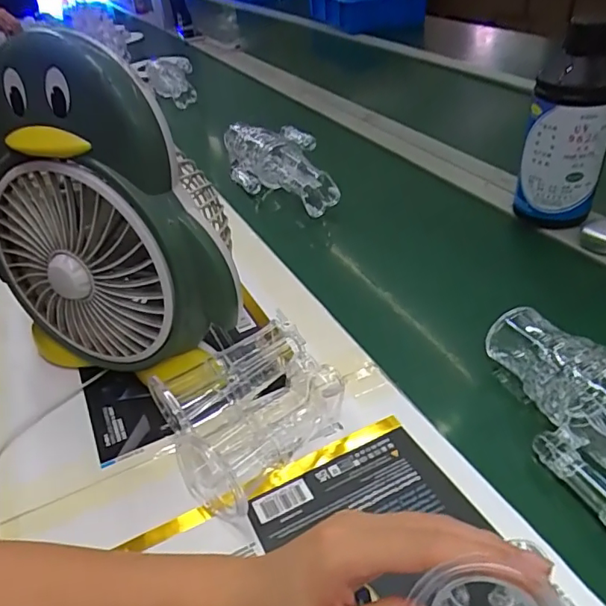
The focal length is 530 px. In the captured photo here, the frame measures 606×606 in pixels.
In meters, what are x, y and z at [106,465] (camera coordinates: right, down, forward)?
(-0.162, 0.134, 0.423)

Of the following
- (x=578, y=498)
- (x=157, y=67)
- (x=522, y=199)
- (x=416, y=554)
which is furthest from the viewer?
(x=157, y=67)

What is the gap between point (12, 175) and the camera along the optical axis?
40.6 centimetres

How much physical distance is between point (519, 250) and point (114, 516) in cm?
58.8

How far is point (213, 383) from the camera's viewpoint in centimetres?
43.7

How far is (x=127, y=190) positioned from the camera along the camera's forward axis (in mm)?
381

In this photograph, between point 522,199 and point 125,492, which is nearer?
point 125,492

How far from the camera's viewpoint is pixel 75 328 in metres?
0.471

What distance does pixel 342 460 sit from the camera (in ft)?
1.343

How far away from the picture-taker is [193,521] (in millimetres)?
378

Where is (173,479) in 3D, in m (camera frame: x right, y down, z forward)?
(-0.102, 0.139, 0.406)

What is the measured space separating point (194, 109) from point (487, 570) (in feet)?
5.191

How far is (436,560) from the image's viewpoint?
211 millimetres

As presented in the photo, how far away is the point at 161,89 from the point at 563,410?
4.047 ft

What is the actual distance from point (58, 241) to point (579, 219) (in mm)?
574

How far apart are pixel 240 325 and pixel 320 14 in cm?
143.4

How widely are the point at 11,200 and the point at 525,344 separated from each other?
441 millimetres

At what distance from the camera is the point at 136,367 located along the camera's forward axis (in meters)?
0.476

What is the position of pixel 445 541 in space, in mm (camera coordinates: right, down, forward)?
(58, 97, 215)

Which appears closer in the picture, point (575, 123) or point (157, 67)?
point (575, 123)

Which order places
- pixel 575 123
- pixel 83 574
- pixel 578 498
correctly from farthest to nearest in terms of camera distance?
pixel 575 123, pixel 578 498, pixel 83 574

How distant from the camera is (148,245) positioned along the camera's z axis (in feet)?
1.283

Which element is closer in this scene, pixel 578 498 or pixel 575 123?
pixel 578 498
